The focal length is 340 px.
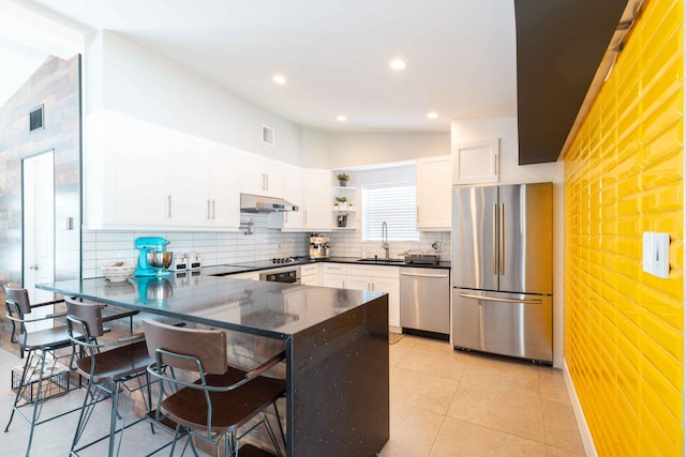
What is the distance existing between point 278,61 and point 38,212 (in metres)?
2.90

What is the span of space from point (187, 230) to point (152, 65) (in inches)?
58.3

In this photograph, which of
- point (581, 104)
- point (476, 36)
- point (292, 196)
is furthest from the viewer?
point (292, 196)

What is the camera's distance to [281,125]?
4.46 meters

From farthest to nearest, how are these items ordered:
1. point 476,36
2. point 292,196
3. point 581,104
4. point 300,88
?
point 292,196 → point 300,88 → point 476,36 → point 581,104

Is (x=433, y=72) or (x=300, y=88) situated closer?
(x=433, y=72)

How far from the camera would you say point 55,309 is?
2932mm

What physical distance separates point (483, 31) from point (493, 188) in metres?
1.65

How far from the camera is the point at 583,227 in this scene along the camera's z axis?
222 centimetres

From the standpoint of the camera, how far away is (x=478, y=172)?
360 cm

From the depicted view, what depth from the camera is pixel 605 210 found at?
1644 mm

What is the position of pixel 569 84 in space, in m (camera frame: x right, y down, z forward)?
(1.07, -0.68, 1.61)

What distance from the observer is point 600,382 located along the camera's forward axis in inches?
66.5

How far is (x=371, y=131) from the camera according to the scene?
473 cm

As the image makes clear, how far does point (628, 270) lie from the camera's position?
4.20ft

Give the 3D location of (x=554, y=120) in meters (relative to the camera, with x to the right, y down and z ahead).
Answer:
(1.33, -0.68, 2.14)

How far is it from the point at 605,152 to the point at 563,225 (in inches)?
71.1

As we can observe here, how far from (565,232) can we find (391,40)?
2326 mm

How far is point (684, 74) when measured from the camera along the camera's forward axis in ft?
2.71

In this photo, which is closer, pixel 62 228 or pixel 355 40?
pixel 355 40

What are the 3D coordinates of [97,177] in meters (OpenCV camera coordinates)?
(-1.90, -0.40, 2.64)

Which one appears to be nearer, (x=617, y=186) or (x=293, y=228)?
(x=617, y=186)

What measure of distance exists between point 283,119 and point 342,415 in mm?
3778
